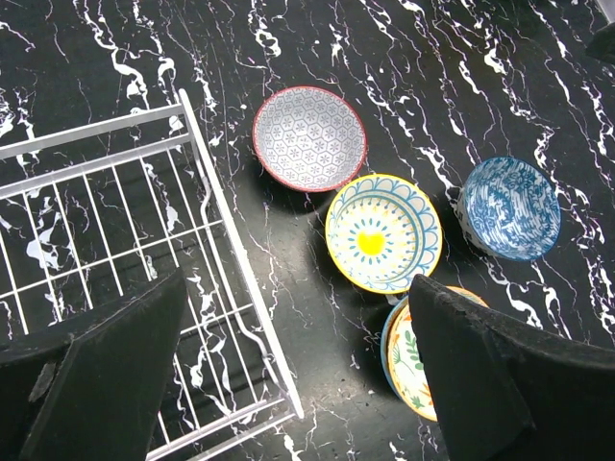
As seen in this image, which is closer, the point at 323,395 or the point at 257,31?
the point at 323,395

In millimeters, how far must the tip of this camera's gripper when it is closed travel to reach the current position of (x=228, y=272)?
255

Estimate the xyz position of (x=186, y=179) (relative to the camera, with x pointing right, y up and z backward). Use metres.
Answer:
(-0.123, 0.058, -0.407)

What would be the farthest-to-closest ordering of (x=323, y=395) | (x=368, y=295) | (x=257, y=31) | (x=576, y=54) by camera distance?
(x=576, y=54), (x=257, y=31), (x=368, y=295), (x=323, y=395)

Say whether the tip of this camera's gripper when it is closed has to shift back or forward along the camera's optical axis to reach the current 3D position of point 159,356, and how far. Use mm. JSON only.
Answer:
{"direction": "back", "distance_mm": 27}

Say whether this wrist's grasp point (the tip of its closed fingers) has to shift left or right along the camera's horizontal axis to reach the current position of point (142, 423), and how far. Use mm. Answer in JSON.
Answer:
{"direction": "left", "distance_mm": 45}

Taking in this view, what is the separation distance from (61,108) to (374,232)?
1.197 ft

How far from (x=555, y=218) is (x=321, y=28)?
14.35 inches

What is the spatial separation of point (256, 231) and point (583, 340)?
0.41m

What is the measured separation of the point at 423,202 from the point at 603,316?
11.42 inches

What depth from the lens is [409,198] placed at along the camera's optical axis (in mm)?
398

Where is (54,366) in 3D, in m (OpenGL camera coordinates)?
(-0.047, -0.025, -0.071)

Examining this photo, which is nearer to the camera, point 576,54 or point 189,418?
point 189,418

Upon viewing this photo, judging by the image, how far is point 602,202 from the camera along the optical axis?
500 mm

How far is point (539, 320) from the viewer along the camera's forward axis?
0.44 meters

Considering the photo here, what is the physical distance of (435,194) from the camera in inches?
17.99

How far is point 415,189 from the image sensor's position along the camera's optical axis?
15.33 inches

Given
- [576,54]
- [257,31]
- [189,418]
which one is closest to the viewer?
[189,418]

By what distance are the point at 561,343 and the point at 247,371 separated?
0.33 metres

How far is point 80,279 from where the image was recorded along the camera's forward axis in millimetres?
365

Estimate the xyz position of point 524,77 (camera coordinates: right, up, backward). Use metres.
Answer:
(0.316, 0.220, -0.526)

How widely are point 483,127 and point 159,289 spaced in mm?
495

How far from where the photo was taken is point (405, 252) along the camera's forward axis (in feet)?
1.35

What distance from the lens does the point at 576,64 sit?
1.805 ft

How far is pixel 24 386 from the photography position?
0.06 meters

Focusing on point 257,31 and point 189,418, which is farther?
point 257,31

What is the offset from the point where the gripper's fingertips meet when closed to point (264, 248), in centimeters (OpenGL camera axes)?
(-3.7, 0.3, -25.5)
